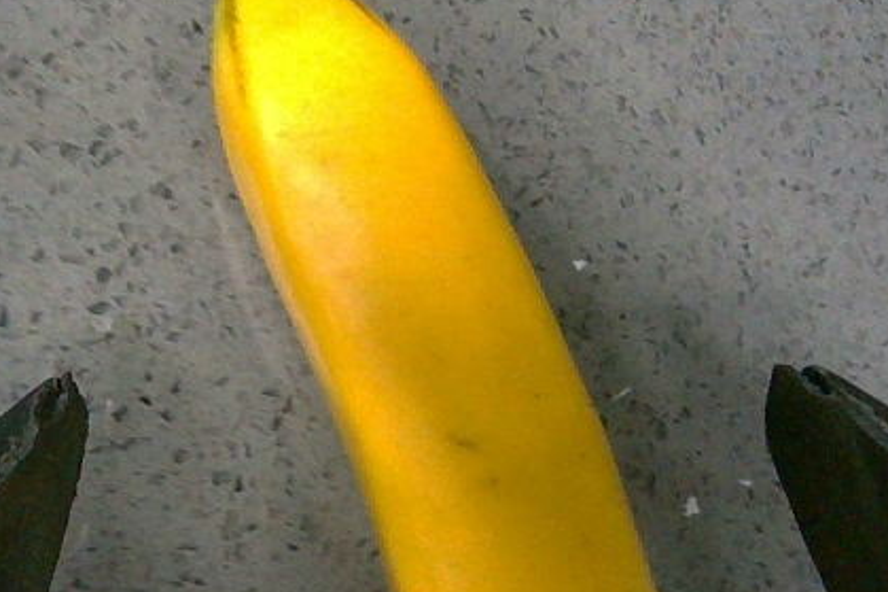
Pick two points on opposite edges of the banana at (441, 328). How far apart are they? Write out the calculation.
Physical size ≈ 3.2 cm
Edges: (317, 370), (544, 295)
Apparent size = sqrt((544 - 317)^2 + (370 - 295)^2) = 239 px
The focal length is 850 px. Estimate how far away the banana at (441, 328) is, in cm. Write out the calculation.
Depth = focal length * physical size / apparent size = 850 * 3.2 / 239 = 11.4 cm
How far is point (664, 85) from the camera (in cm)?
16.4
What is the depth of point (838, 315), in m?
0.162
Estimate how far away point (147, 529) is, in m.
0.127
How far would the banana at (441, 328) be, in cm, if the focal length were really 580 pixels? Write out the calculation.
Depth = focal length * physical size / apparent size = 580 * 3.2 / 239 = 7.8 cm
